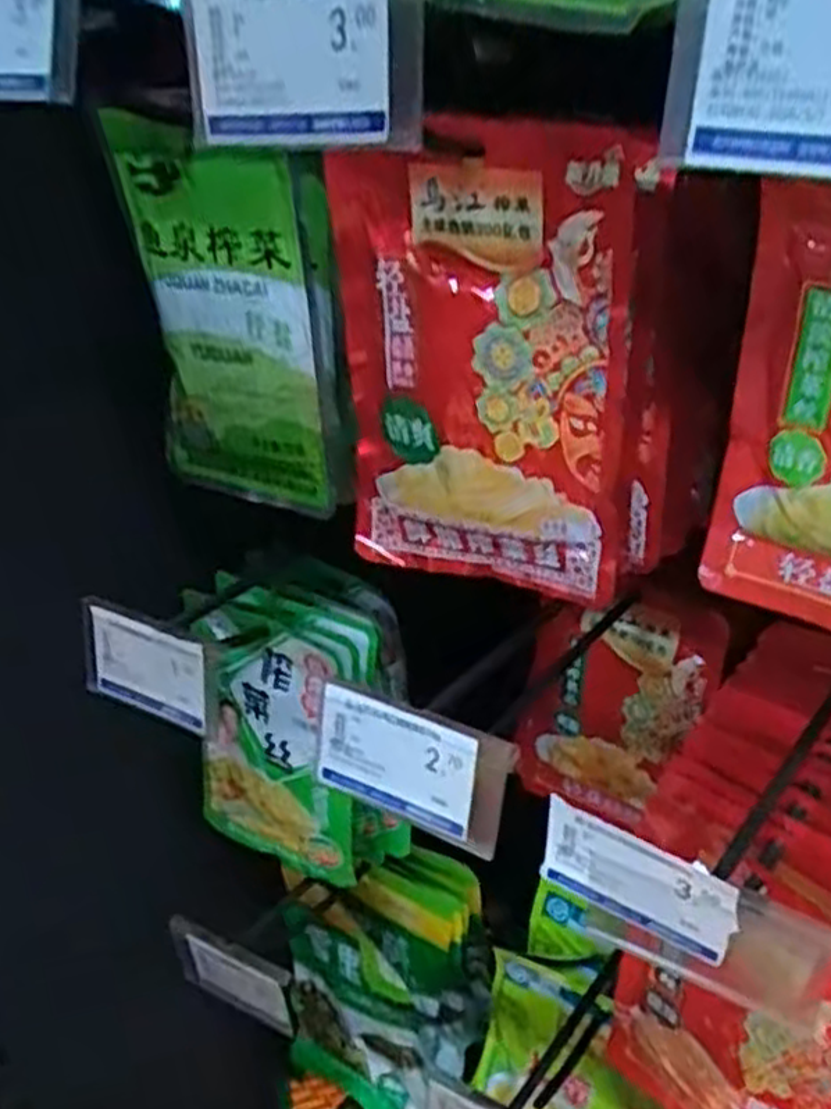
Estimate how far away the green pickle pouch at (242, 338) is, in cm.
40.2
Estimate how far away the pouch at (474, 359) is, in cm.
35.1
